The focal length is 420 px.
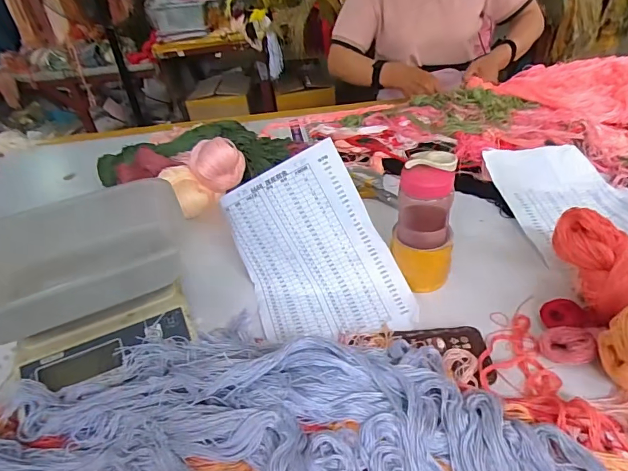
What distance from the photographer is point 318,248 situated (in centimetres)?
58.6

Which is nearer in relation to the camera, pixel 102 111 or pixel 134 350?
pixel 134 350

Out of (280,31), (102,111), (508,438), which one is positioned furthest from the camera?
(102,111)

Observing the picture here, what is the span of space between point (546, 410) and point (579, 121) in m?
0.647

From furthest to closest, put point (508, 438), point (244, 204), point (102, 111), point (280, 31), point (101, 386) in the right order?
point (102, 111)
point (280, 31)
point (244, 204)
point (101, 386)
point (508, 438)

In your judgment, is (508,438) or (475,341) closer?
(508,438)

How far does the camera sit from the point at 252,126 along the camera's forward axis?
1.067 meters

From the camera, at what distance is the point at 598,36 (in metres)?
2.017

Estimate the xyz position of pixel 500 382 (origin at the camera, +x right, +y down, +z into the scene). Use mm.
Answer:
(208, 165, 472)

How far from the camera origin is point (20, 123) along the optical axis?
2241 millimetres

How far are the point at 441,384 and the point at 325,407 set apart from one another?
118mm

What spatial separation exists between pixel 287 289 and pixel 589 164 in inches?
23.94

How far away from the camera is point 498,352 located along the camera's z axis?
498 millimetres

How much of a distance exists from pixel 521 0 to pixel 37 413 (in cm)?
133.6

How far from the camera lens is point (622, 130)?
83.1 cm

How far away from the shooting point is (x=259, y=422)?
1.341ft

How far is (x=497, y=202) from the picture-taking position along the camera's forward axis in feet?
2.383

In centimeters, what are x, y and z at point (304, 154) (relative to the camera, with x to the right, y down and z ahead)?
(-1.3, -10.7, 55.7)

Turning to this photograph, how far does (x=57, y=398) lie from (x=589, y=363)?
592 mm

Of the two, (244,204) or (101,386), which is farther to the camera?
(244,204)

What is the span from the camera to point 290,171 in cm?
56.3

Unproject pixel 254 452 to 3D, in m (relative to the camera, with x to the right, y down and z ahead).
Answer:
(-0.057, 0.206, 0.400)

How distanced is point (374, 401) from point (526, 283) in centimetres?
31.0
